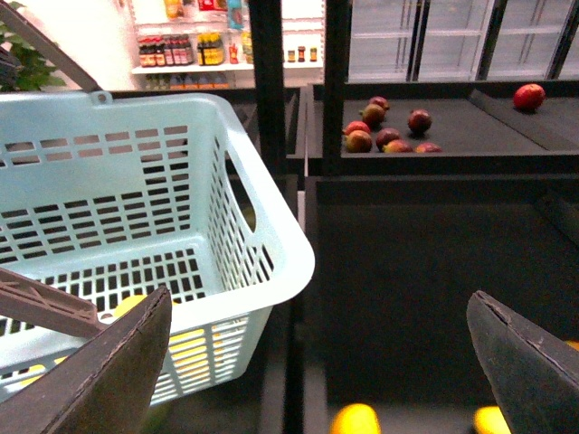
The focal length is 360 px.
Operator: Say the depth of pixel (183, 221).
Robot: 48.2 centimetres
Operator: How distant is pixel (76, 405) from pixel (102, 90)?
Robot: 37.6 centimetres
Operator: How far back from the lens is pixel (176, 227)?
Robot: 48.3 centimetres
Operator: Depth reading at pixel (137, 419)?
Robot: 8.2 centimetres
Operator: What is the depth value of pixel (76, 405)?
Robot: 6.1 centimetres
Operator: Distance, pixel (183, 221) to pixel (124, 171)?
Robot: 10.2 centimetres
